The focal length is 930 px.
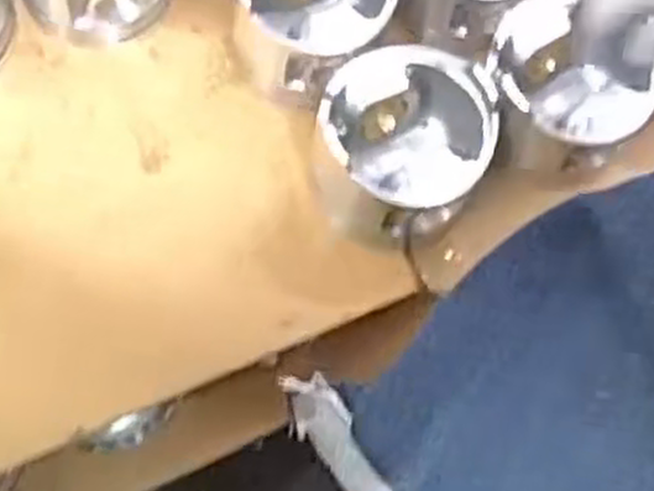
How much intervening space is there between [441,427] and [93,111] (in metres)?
0.414

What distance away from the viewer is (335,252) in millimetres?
634

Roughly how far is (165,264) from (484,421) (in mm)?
332

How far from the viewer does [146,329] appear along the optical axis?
0.605 m

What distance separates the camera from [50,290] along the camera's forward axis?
612mm

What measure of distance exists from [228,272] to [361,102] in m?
0.144

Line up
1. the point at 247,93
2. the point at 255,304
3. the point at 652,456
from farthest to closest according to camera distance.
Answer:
the point at 247,93 > the point at 255,304 > the point at 652,456

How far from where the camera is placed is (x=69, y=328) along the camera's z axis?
604mm

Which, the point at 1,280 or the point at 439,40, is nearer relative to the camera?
the point at 1,280

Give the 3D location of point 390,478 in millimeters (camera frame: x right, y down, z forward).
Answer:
(23, 84, 335)

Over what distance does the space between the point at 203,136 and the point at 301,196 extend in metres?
0.084

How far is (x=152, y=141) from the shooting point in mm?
655

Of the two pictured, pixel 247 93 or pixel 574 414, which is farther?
pixel 247 93

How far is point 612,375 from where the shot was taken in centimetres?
33.1

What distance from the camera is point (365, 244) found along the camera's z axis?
2.097 feet

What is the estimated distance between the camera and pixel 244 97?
0.671 meters

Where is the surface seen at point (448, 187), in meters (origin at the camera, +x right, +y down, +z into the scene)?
(0.076, -0.036, 0.581)

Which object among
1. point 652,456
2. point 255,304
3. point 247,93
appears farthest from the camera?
point 247,93

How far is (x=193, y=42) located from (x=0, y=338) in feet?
0.829

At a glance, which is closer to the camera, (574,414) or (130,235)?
(574,414)

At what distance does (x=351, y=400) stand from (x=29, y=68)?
1.308ft

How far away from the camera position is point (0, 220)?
62.4 centimetres

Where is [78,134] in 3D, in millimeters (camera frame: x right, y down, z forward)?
(-178, -80, 654)
